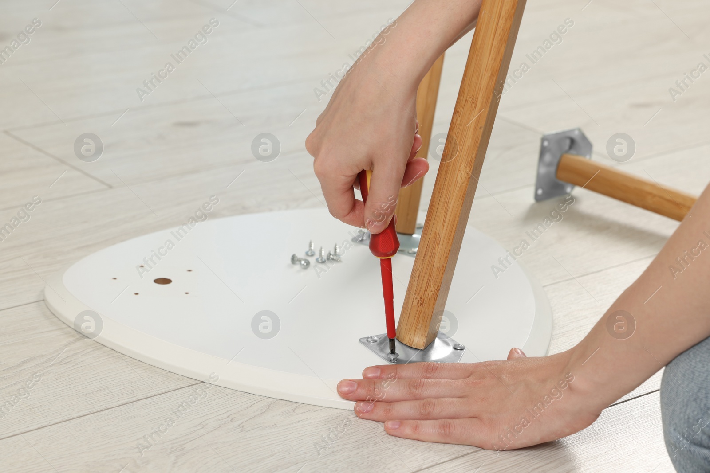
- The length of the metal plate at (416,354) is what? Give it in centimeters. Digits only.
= 7.6
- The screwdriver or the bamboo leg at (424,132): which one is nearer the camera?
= screwdriver
